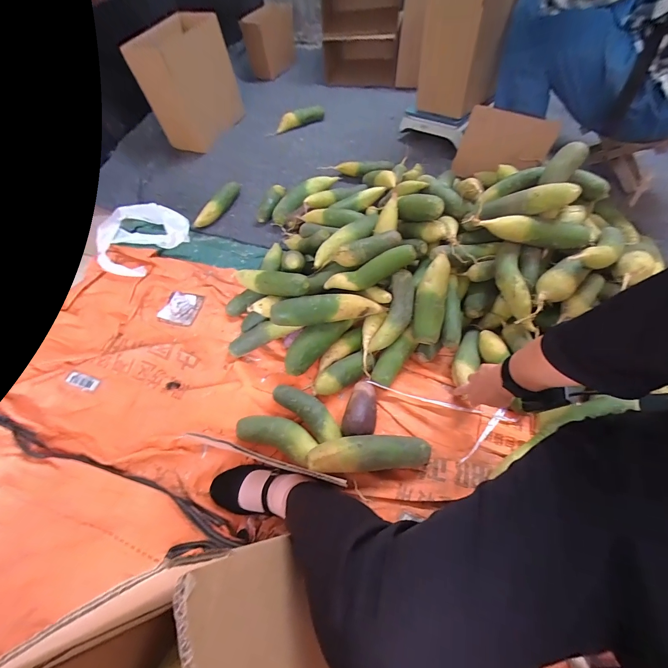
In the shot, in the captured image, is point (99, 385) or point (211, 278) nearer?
point (99, 385)

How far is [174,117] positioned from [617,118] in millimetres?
1626

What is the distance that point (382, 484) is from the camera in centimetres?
61.8

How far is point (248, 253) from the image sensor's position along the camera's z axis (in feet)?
3.433

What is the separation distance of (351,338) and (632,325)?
55.0cm

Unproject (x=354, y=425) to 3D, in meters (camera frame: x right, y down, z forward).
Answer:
(0.041, 0.187, 0.634)

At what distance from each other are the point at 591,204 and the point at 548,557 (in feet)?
2.540

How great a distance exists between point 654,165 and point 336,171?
1053 millimetres

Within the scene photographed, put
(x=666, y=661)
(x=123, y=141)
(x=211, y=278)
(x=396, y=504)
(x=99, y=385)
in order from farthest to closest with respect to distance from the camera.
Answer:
(x=123, y=141) → (x=211, y=278) → (x=99, y=385) → (x=396, y=504) → (x=666, y=661)

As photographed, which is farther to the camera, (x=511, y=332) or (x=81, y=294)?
(x=81, y=294)

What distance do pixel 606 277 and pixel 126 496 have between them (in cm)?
111.0

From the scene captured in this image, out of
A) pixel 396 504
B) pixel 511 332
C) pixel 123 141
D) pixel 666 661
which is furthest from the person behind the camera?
pixel 123 141

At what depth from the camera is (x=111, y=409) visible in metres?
0.766

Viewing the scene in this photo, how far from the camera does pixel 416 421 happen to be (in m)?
0.689

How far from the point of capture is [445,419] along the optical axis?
68.7 centimetres

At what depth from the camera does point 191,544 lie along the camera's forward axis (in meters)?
0.591

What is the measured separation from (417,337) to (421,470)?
0.280 metres

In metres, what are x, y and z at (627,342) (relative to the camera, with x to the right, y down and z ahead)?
(0.256, 0.007, 0.270)

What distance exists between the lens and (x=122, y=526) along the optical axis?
2.053 feet

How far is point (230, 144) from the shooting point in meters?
1.493

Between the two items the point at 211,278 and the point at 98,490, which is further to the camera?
the point at 211,278

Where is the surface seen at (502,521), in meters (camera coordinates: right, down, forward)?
(0.164, 0.182, 0.301)

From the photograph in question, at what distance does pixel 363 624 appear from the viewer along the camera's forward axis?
231 millimetres
